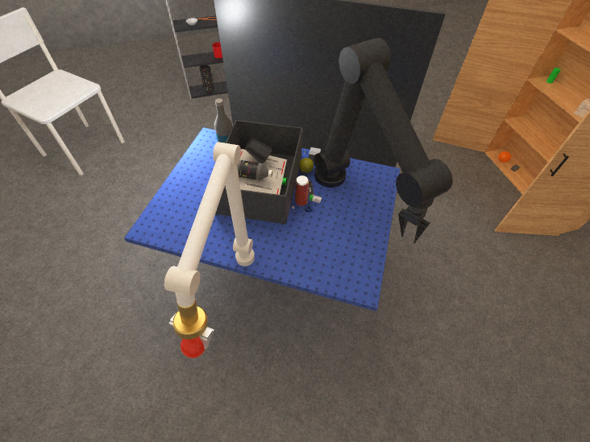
Judging by eye, the can near (x=301, y=190) is 1.4 metres from the camera.
Seen from the camera, the ball near (x=305, y=165) lies at a depth of 1.6 metres.
Looking at point (x=171, y=351) and the bottle near (x=253, y=171), the camera sits closer to the bottle near (x=253, y=171).
